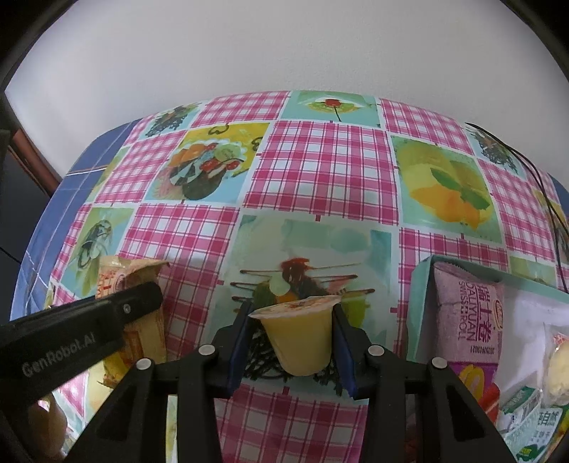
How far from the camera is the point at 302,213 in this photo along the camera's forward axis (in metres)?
0.16

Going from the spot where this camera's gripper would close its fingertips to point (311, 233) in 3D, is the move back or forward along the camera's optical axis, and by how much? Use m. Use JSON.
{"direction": "forward", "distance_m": 0.023}

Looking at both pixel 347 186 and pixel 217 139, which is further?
pixel 217 139

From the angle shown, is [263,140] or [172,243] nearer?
[172,243]

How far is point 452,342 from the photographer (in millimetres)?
80

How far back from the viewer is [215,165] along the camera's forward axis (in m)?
0.19

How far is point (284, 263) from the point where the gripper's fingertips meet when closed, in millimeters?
33

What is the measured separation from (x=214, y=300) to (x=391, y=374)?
0.12 metres

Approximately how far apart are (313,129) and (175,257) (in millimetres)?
179

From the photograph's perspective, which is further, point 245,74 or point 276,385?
point 245,74

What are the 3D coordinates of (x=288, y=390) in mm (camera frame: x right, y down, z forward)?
(0, 81, 110)

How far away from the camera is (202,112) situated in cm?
24.9

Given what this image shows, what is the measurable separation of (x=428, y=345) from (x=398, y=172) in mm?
142

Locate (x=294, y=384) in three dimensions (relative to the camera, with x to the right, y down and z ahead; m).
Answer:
(0.004, 0.078, 0.111)

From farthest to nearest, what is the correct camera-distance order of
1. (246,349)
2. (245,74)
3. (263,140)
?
(245,74)
(263,140)
(246,349)

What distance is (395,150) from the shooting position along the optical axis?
0.18 meters

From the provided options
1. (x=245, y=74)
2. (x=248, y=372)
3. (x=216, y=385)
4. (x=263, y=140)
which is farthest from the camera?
(x=245, y=74)

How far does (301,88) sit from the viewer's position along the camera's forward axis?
0.24 meters

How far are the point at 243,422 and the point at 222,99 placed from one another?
372 mm

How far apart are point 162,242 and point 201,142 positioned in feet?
0.41

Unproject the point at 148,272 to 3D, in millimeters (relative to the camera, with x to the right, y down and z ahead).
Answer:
(-90, 14, 119)

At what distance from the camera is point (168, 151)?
219 millimetres

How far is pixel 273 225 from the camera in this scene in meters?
0.16

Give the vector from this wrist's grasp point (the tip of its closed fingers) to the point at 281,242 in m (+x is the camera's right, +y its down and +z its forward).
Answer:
(-0.006, -0.042, 0.022)

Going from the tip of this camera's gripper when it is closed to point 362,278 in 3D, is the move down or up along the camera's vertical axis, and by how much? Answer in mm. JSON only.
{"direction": "up", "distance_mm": 19}

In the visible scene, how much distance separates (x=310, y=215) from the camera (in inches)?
6.20

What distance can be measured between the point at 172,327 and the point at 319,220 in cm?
13.1
